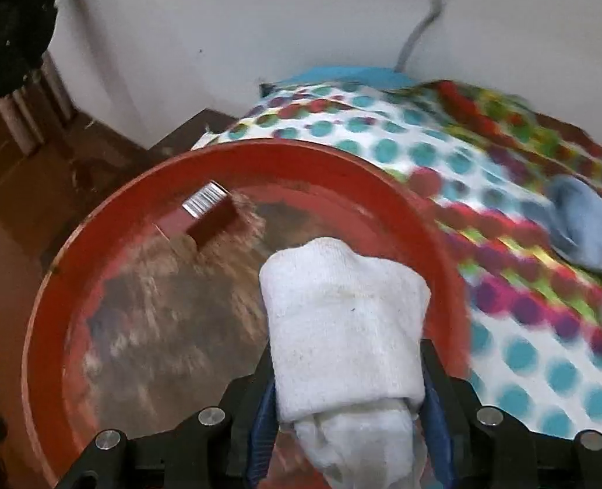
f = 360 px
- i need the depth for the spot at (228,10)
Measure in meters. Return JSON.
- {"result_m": 0.494}
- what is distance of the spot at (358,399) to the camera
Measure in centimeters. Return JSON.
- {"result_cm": 7.8}
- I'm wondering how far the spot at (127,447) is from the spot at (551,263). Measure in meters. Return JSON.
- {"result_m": 0.284}
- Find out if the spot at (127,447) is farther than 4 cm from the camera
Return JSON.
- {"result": true}
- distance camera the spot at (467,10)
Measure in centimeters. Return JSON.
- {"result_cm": 26.9}
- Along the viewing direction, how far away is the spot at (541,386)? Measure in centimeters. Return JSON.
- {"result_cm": 17.5}
